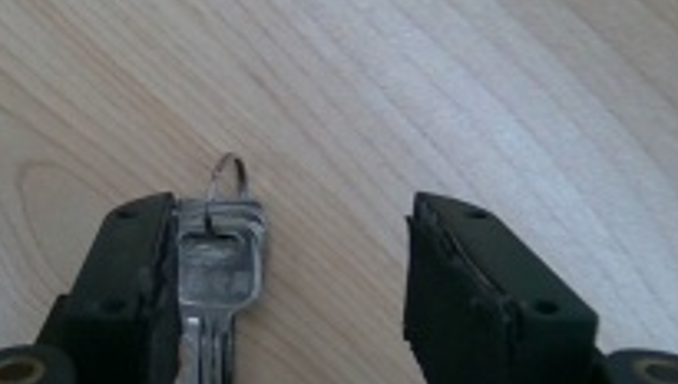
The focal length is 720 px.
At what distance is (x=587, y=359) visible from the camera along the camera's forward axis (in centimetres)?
7.6

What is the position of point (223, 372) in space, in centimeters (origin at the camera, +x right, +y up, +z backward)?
(-2.8, -4.3, -16.7)

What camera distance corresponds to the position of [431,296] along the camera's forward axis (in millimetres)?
98

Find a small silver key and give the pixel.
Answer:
[213,302]

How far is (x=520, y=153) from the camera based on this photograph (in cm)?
17.8

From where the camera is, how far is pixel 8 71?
17.2 centimetres

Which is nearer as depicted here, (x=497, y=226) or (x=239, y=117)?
(x=497, y=226)

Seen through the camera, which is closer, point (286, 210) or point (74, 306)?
point (74, 306)

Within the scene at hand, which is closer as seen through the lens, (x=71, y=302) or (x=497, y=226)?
(x=71, y=302)

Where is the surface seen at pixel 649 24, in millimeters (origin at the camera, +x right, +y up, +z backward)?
(71, 39, -181)

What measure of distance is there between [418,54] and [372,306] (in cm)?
6.1

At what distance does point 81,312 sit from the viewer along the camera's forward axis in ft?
0.234

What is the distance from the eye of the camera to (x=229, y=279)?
0.165 metres

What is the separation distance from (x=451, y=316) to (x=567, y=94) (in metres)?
0.104

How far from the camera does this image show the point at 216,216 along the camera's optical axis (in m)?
0.167

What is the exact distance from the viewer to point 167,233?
9.6cm

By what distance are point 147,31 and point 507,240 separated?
11.6cm

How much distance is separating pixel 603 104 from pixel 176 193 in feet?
0.338
